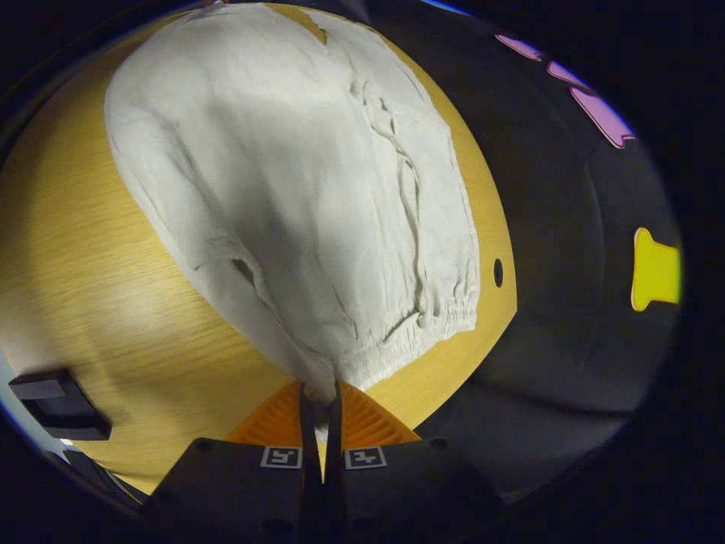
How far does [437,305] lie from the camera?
232 millimetres

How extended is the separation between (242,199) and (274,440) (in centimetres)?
13.5

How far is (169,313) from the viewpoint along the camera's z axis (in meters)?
0.097

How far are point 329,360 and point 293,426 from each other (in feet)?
0.253

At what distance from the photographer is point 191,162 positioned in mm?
96

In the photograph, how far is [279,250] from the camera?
5.33 inches

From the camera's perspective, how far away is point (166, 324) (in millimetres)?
95

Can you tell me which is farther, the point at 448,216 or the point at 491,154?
the point at 491,154

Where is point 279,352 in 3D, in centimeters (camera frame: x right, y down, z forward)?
(-4.8, 5.4, 12.9)

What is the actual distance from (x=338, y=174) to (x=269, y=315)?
121mm

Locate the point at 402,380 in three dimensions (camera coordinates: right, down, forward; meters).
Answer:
(0.045, 0.124, 0.223)

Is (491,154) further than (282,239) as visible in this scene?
Yes

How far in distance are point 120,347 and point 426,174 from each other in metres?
0.313

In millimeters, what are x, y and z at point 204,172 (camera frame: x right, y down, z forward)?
(-85, -65, 103)

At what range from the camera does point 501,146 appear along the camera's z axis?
41.7cm

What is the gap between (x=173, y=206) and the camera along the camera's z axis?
91 millimetres

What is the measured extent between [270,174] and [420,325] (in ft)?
0.609

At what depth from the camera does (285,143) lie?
0.449ft

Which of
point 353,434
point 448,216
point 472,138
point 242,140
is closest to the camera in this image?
point 353,434

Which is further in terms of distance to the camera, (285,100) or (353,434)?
(285,100)

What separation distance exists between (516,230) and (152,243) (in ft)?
2.077

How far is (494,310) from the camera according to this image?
403 millimetres

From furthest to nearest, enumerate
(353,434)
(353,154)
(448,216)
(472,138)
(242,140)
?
(472,138) > (448,216) > (353,154) > (242,140) > (353,434)
